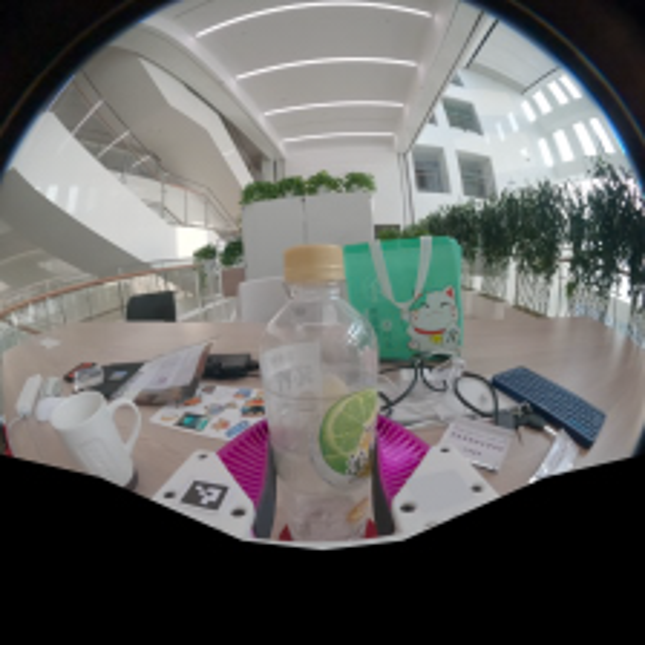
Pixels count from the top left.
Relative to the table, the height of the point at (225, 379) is 0.000m.
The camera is 0.223m above the table.
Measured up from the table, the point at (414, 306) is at 0.128m.
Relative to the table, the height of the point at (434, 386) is 0.022m.
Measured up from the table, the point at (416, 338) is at 0.063m.
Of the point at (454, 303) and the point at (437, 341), the point at (437, 341) is lower.
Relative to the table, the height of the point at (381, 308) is 0.119m.
